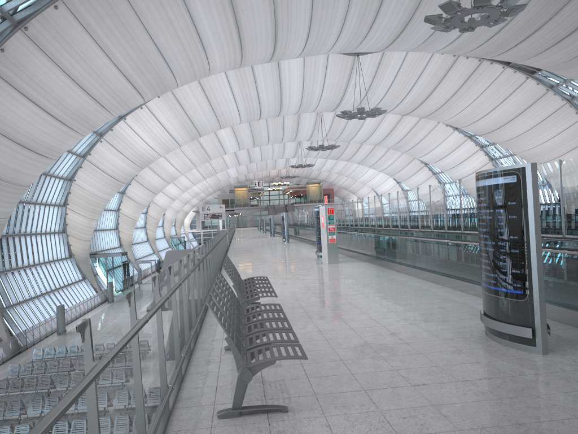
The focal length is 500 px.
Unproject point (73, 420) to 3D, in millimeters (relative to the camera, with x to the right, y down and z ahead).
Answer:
(-891, 842, 2071)

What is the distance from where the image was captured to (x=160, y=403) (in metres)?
4.13

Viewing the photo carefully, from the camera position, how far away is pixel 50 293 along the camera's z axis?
120ft

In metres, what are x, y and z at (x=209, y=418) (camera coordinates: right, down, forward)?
(-0.60, 1.52, 3.79)

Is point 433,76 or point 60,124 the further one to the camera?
point 433,76

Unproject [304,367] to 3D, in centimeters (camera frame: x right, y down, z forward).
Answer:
(15, 148, 494)

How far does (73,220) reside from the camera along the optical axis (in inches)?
1697

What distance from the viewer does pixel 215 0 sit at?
23.6m

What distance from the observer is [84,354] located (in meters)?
2.25

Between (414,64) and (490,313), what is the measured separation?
39.4 metres

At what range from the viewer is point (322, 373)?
4.72 m

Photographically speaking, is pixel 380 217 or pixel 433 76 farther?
pixel 433 76

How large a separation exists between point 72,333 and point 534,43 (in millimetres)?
33897

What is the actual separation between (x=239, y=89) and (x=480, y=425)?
40.3m

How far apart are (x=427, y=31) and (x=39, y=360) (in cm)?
3118

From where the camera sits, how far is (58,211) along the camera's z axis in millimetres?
41296

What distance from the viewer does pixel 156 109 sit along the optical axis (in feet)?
132

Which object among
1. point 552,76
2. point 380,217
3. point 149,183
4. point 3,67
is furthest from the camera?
point 149,183

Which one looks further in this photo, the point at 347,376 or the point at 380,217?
the point at 380,217

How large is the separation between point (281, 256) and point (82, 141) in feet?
81.7

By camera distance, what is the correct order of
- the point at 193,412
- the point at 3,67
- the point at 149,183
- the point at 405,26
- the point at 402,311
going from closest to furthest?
the point at 193,412 < the point at 402,311 < the point at 3,67 < the point at 405,26 < the point at 149,183

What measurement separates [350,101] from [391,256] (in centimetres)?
3552

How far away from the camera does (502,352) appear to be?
16.5 feet
